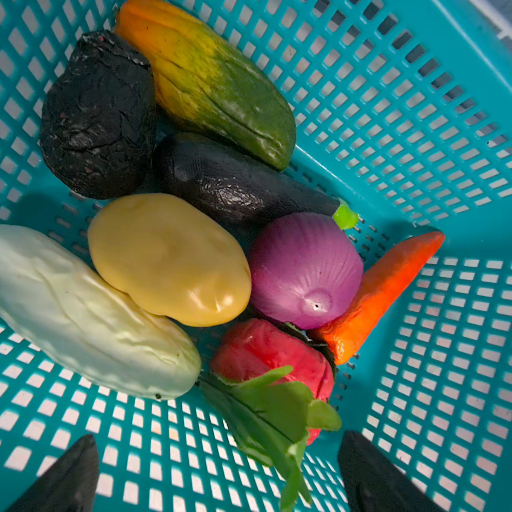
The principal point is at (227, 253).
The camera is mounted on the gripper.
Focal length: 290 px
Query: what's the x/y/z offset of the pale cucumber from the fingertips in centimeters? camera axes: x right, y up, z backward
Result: (-6.7, 3.6, -4.8)
